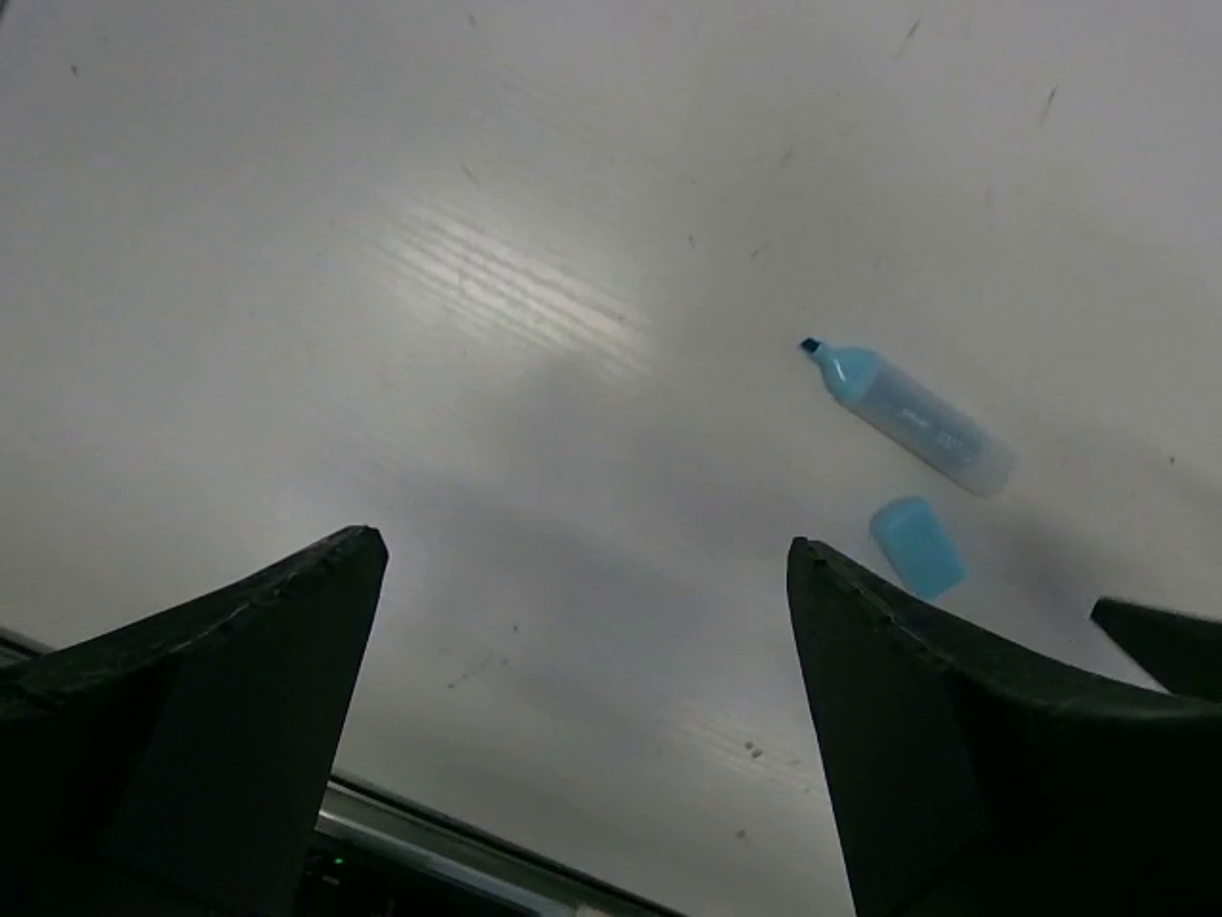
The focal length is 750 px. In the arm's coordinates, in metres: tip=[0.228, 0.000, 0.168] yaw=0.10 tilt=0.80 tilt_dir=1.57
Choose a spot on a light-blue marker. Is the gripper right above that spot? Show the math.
Light-blue marker: pixel (875, 390)
Where the gripper would land: (558, 473)
Error right in the image ≈ 0.127 m
Error up in the image ≈ 0.034 m
Image right, in the arm's axes = (cos(yaw), sin(yaw)) = (cos(0.10), sin(0.10)) = (0.995, 0.100)
Image up, in the arm's axes = (-sin(yaw), cos(yaw)) = (-0.100, 0.995)
Move = error right * image right + error up * image up = 0.127 * (0.995, 0.100) + 0.034 * (-0.100, 0.995) = (0.123, 0.047) m
New position = tip + move = (0.228, 0.000) + (0.123, 0.047) = (0.351, 0.047) m
Distance to move = sqrt(0.123^2 + 0.047^2) = 0.132 m
Lined up (within 0.02 m)? 0.132 >= 0.02, so no
